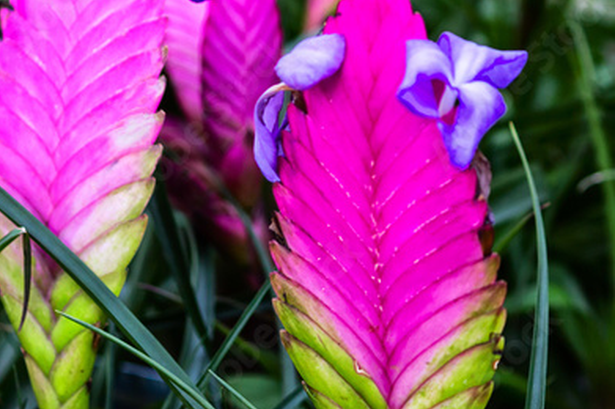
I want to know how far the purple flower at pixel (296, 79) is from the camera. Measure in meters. ~0.256 m
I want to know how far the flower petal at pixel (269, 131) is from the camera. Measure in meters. ~0.274 m
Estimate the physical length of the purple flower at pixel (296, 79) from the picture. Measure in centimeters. ~3.2 cm
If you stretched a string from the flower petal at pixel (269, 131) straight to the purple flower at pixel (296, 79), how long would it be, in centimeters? ~2.1 cm
